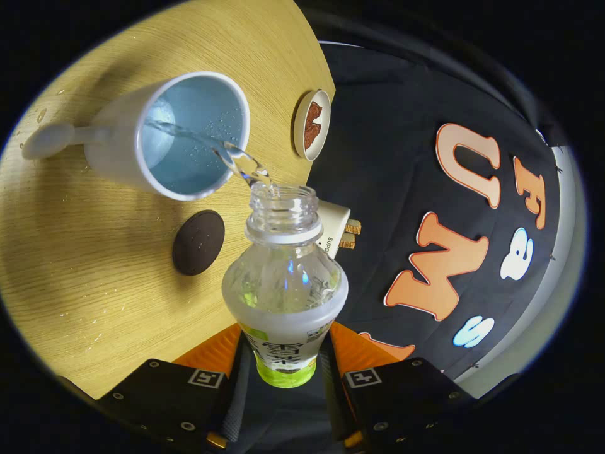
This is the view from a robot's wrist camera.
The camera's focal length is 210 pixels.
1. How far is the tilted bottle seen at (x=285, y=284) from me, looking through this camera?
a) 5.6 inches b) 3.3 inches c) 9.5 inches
b)
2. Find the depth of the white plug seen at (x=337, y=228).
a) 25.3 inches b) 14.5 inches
b)
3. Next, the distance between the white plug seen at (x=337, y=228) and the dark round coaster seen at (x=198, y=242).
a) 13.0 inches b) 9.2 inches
b)
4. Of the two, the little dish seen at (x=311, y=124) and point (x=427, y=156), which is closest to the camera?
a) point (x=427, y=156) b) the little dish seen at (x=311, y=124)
b)
